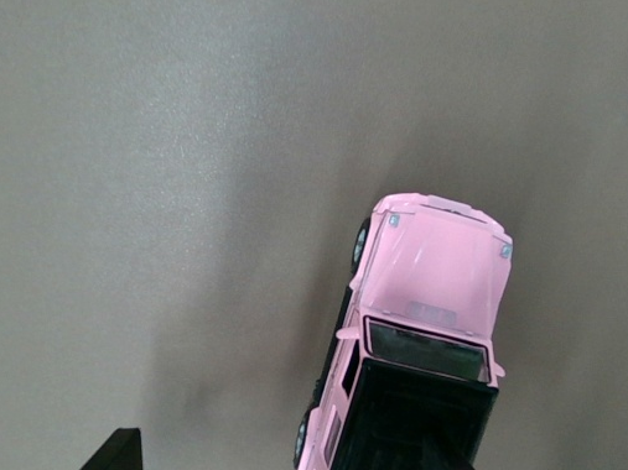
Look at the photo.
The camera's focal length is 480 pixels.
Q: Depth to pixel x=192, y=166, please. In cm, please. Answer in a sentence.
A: By my estimate, pixel x=192, y=166 is 17.7 centimeters from the camera.
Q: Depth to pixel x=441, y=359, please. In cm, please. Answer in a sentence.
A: By my estimate, pixel x=441, y=359 is 14.5 centimeters from the camera.
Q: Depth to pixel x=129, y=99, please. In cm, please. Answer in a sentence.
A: By my estimate, pixel x=129, y=99 is 17.3 centimeters from the camera.
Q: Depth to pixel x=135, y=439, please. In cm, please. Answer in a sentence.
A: By my estimate, pixel x=135, y=439 is 14.3 centimeters from the camera.
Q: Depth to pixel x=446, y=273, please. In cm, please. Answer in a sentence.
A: By my estimate, pixel x=446, y=273 is 15.6 centimeters from the camera.
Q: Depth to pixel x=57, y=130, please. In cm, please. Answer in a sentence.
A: By my estimate, pixel x=57, y=130 is 17.3 centimeters from the camera.
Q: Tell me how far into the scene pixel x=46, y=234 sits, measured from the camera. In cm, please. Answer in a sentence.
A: From the lens, pixel x=46, y=234 is about 17.7 centimeters away.
